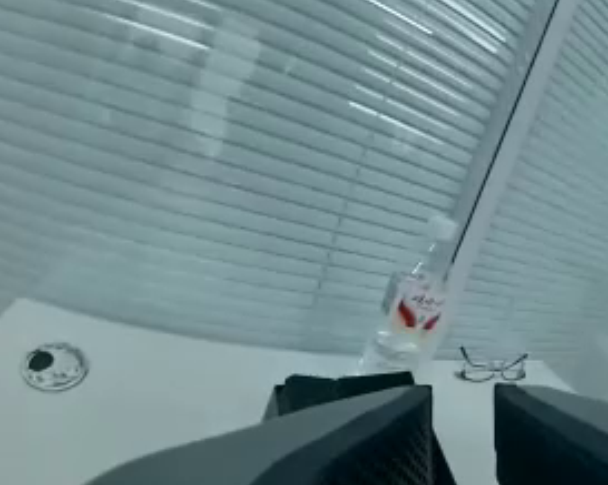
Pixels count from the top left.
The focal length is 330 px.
What depth would a depth sensor at the camera report for the dark telephone near (326, 390) (cm)? approximately 24.2 cm
What's the distance to the spot at pixel (148, 292) from the camera position (cm)? approximately 44.5 cm
distance from camera to the spot at pixel (377, 343) (cm)? approximately 35.9 cm
Tell me the distance from the camera to the spot at pixel (557, 350). [cm] approximately 54.1 cm
Say how far the spot at pixel (557, 350) is from the dark telephone near (326, 390). [cm] approximately 58.9 cm
